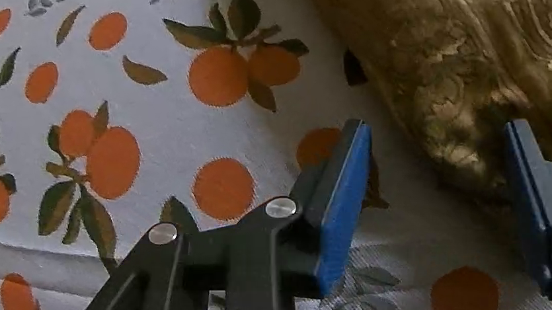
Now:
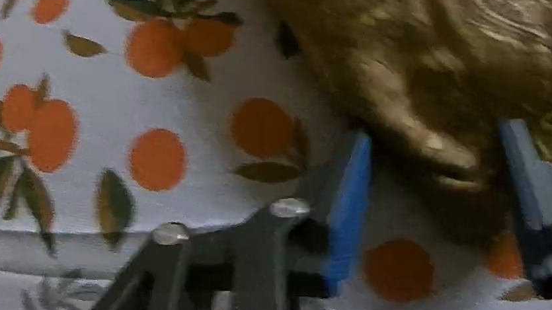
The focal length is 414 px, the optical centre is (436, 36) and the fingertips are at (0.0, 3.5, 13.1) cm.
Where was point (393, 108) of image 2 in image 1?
[461, 145]
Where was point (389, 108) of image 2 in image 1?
[457, 144]
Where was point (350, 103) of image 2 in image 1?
[418, 140]
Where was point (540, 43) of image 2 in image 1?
out of view
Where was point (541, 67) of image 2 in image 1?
out of view
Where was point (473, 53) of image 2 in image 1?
[539, 88]
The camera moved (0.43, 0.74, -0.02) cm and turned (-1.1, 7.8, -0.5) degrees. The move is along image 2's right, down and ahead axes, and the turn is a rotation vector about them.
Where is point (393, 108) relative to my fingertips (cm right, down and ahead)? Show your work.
Match in image 1: (461, 145)
Lens distortion: small
With the camera's turn undone = (461, 145) rotated by (1.1, -7.8, 0.5) degrees = (404, 137)
Parallax in y = 137 − 108 = 29 px
Pixels from centre = 137 − 36 = 101 px
Depth = (focal length × move down − pixels from centre × move ahead) ÷ parallax = (414 × 0.74 − 101 × (-0.02)) ÷ 29 = (306.36 − (-2.02)) ÷ 29 = 308.38 ÷ 29 = 10.6 cm
Right of the camera = (x − centre x) × depth ÷ focal length = (393 − 436) × 10.6 ÷ 414 = -1.1 cm
Down from the camera = (y − centre y) × depth ÷ focal length = (108 − 36) × 10.6 ÷ 414 = 1.8 cm
From the fingertips = (right, down, depth) − fingertips = (-1.1, 1.8, 10.6) − (0.0, 3.5, 13.1) = (-1.1, -1.7, -2.5) cm
Between the fingers? no
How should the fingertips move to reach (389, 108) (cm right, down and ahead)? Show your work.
Match in image 1: (457, 144)
Lens distortion: too large to triangulate
Depth by eye ≈ 11.3 cm
Right of the camera = (x − centre x) × depth ÷ focal length = (389 − 436) × 11.3 ÷ 414 = -1.3 cm
Down from the camera = (y − centre y) × depth ÷ focal length = (108 − 36) × 11.3 ÷ 414 = 2.0 cm
From the fingertips = (right, down, depth) − fingertips = (-1.3, 2.0, 11.3) − (0.0, 3.5, 13.1) = (-1.3, -1.5, -1.8) cm
Between the fingers? no
